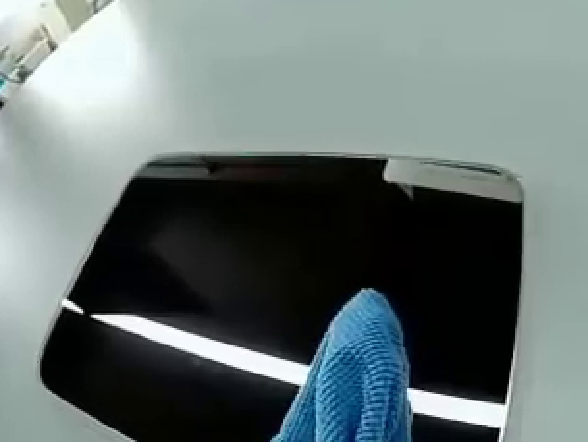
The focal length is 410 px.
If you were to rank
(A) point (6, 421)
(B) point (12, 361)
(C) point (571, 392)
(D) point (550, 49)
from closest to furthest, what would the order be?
(C) point (571, 392) < (A) point (6, 421) < (B) point (12, 361) < (D) point (550, 49)

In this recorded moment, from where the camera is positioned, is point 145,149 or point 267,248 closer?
point 267,248

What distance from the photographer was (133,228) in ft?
0.734

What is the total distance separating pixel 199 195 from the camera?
0.725 feet

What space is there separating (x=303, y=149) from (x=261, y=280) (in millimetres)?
83

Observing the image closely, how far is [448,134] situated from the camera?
19.8 centimetres

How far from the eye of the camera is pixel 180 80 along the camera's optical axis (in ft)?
1.107

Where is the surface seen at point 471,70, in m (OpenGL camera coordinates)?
(0.110, 0.099, -0.229)

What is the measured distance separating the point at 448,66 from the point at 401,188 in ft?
0.377

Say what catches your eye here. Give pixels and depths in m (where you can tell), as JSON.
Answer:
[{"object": "blue cloth", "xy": [349, 381], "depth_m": 0.096}, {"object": "mirror", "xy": [259, 280]}]

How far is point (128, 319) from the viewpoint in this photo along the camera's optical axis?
7.26 inches

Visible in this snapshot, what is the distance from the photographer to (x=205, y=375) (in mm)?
153

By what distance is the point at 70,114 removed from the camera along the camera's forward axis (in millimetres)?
396

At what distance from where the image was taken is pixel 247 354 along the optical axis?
153 millimetres

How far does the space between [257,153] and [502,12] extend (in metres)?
0.239

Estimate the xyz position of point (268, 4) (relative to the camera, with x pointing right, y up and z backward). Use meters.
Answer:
(-0.030, 0.238, -0.399)

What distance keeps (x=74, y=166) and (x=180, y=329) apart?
0.220 metres

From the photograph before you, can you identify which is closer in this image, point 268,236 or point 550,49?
point 268,236
